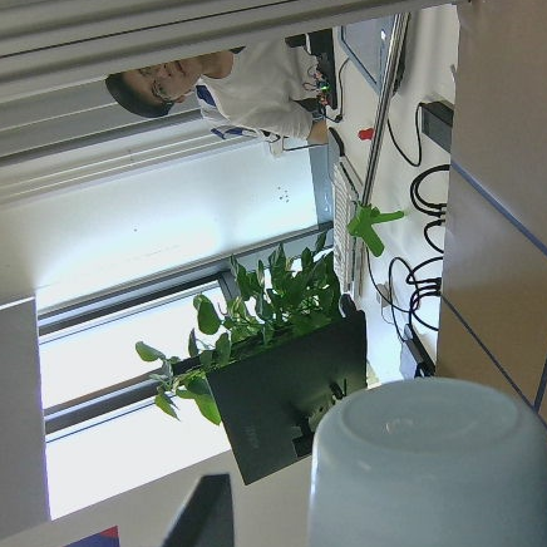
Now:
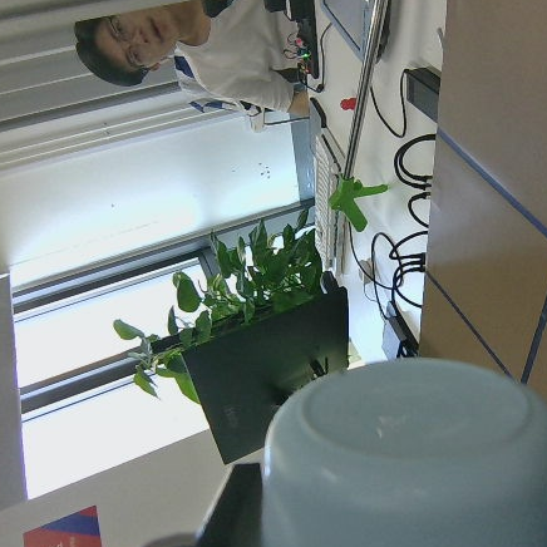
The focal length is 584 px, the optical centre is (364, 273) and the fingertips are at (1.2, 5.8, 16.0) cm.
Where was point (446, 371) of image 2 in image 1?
[456, 388]
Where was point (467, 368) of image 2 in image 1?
[473, 386]
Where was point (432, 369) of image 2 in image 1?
[445, 386]
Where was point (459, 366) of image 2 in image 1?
[467, 385]
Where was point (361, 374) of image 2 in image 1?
[386, 390]
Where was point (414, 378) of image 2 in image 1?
[430, 393]
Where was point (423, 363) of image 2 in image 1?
[437, 381]
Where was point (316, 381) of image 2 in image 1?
[348, 397]
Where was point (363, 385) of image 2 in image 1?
[389, 399]
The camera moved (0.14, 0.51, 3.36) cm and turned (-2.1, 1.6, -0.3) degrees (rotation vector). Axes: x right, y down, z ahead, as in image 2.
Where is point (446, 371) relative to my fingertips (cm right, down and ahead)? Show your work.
In image 1: (456, 388)
Lens distortion: small
Corrected for the turn = (456, 388) rotated by (2.1, -1.6, 0.3) degrees = (438, 366)
Parallax in x = 438 - 446 = -8 px, too small to triangulate
Depth by eye ≈ 14.9 cm
Right of the camera = (x - centre x) · depth / focal length = (446 - 364) · 14.9 / 584 = 2.1 cm
Down from the camera = (y - centre y) · depth / focal length = (371 - 273) · 14.9 / 584 = 2.5 cm
Offset = (right, down, depth) - fingertips = (2.1, 2.5, 14.9) - (1.2, 5.8, 16.0) = (0.9, -3.3, -1.1) cm
Between the fingers? no
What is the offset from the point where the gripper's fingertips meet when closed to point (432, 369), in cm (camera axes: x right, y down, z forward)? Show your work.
In image 1: (445, 386)
Lens distortion: small
Corrected for the turn = (445, 386) rotated by (2.1, -1.6, 0.3) degrees = (427, 364)
Parallax in x = 427 - 432 = -5 px, too small to triangulate
Depth by eye ≈ 15.1 cm
Right of the camera = (x - centre x) · depth / focal length = (432 - 364) · 15.1 / 584 = 1.8 cm
Down from the camera = (y - centre y) · depth / focal length = (369 - 273) · 15.1 / 584 = 2.5 cm
Offset = (right, down, depth) - fingertips = (1.8, 2.5, 15.1) - (1.2, 5.8, 16.0) = (0.6, -3.3, -0.9) cm
Between the fingers? no
